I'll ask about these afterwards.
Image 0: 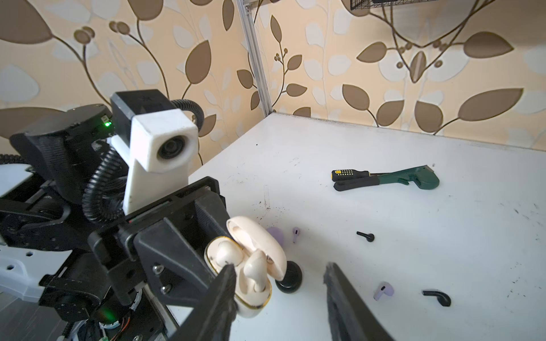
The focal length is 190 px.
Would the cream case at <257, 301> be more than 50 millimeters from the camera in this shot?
Yes.
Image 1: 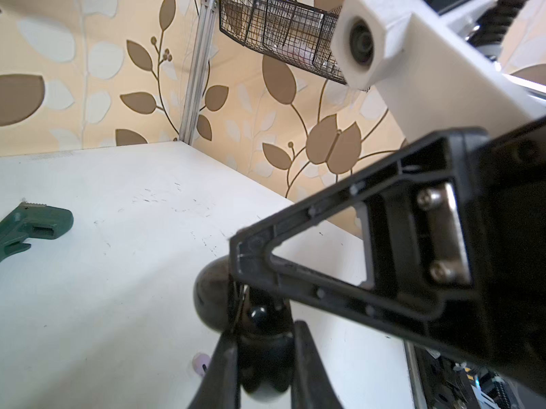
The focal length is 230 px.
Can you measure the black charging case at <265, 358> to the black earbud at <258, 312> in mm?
15 millimeters.
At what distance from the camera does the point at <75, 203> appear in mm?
347 millimeters.
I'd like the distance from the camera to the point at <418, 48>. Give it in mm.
94 millimeters.
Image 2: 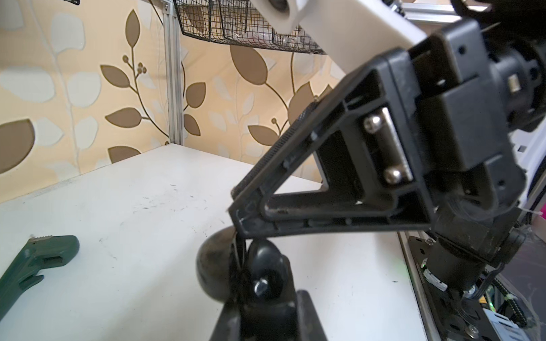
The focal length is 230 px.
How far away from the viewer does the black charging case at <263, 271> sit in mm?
94 millimeters.
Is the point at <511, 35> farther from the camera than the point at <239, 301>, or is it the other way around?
The point at <511, 35>.
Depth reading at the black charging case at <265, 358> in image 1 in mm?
76 millimeters.
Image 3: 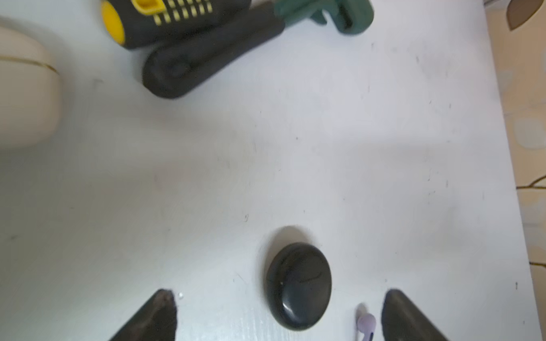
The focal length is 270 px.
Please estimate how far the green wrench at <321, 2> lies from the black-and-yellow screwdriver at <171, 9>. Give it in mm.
133 millimeters.
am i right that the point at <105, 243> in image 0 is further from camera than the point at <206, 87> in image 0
No.
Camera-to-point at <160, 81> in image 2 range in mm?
717 millimeters.
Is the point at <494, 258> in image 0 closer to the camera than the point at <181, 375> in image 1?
No.
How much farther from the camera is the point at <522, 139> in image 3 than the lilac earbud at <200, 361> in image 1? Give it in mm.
318 millimeters.
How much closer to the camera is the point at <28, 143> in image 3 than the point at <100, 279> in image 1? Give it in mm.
151 millimeters.
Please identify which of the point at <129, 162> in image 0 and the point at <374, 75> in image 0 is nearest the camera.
The point at <129, 162> in image 0.
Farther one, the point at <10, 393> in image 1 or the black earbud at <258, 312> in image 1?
The point at <10, 393> in image 1.
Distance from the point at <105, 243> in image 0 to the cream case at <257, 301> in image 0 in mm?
113 millimeters.
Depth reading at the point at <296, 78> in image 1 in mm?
636 millimeters.
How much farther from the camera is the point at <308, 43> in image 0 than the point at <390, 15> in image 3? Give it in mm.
363 millimeters.
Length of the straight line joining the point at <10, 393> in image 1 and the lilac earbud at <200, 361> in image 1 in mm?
139 millimeters.
